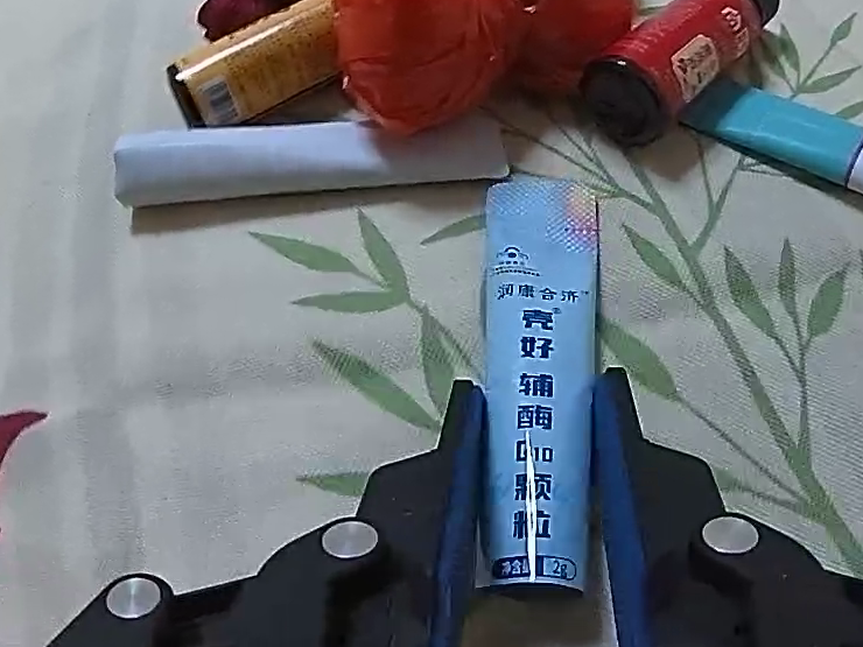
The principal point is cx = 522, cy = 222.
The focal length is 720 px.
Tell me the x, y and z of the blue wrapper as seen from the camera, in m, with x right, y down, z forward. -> [0.001, 0.001, 0.145]
